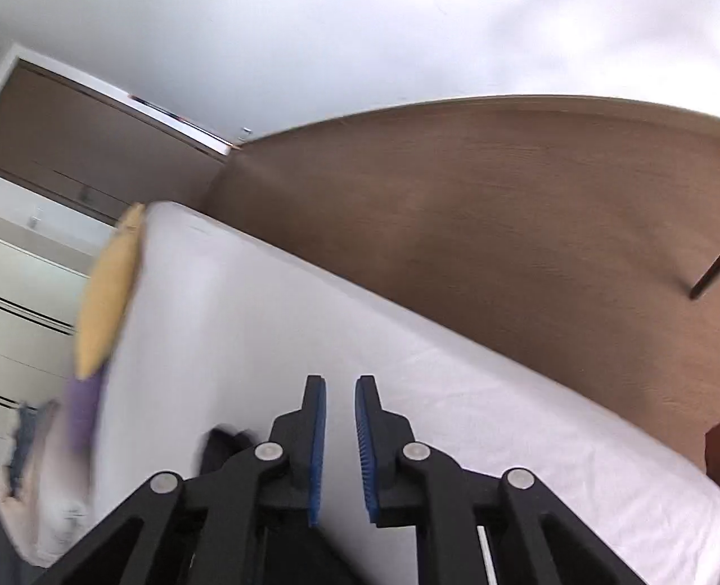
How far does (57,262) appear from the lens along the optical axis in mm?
2188

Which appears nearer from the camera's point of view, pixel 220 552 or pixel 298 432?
pixel 220 552

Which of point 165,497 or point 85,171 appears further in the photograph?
point 85,171

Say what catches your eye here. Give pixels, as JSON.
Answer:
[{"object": "bed", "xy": [475, 412]}, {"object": "brown headboard", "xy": [503, 198]}]

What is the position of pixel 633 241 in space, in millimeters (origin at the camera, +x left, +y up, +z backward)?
(-563, 105, -541)

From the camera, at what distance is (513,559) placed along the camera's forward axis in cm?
4.7

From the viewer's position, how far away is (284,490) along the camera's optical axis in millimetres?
66

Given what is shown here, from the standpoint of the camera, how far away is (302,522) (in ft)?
0.203

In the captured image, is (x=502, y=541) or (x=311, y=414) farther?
(x=311, y=414)

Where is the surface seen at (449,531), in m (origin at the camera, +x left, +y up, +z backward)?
(-0.017, -0.043, -0.050)

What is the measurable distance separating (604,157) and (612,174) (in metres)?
0.052

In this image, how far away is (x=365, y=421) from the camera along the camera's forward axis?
0.302ft

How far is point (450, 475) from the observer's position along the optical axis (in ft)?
0.218

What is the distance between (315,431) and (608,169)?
856 millimetres

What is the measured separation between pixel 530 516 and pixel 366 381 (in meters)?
0.071

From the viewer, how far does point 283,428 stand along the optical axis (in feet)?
0.286

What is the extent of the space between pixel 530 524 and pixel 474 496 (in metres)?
0.017

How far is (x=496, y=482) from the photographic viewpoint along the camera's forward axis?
69mm
